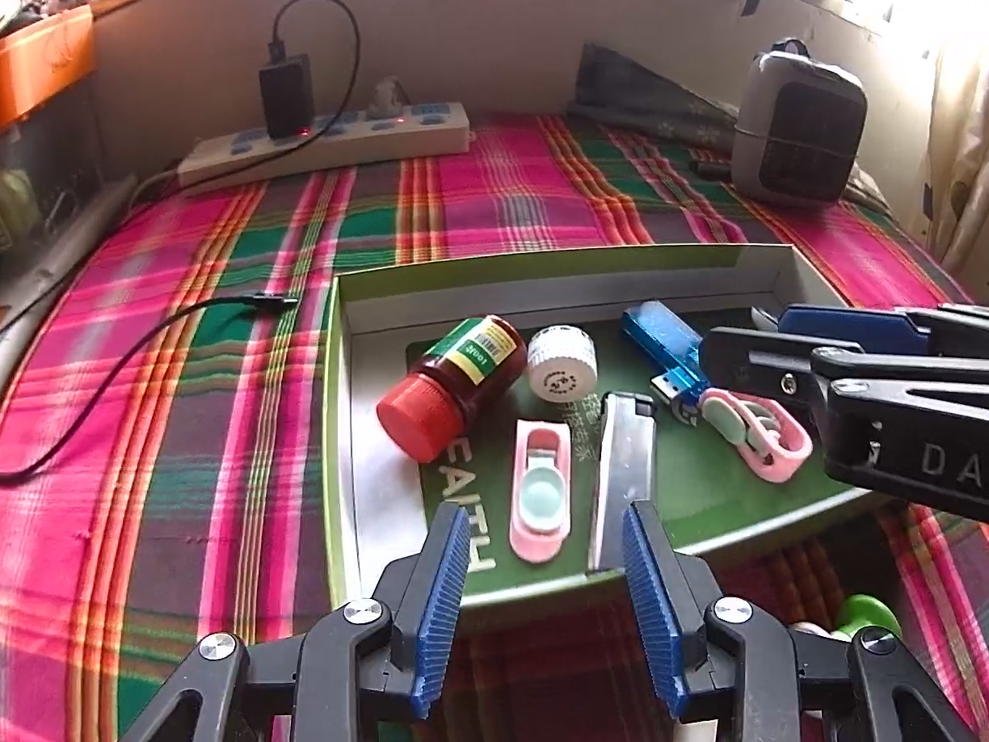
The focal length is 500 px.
From the camera's view, can you rule out the pink clip being to the right of the grey heater?
[A] no [B] yes
Answer: B
Turning the camera which way, left or right, would succeed in moving the white power strip toward the centre of the frame?
[A] left [B] right
Answer: A
After setting the jaws for the grey heater and then reaching for the white jar, is the jaw gap too wide or too narrow?
[A] too wide [B] too narrow
Answer: A
If you swept your eyes down from the top edge of the picture, which of the pink clip or the white power strip would you come to first?
[A] the white power strip [B] the pink clip
Answer: A
Would shoving the white power strip leftward bring it closer to the middle of the picture?
[A] no [B] yes
Answer: A
Claim one says the white jar is the smaller object; claim two says the grey heater is the smaller object. Which is wrong, claim two or claim one?
[A] claim two [B] claim one
Answer: A
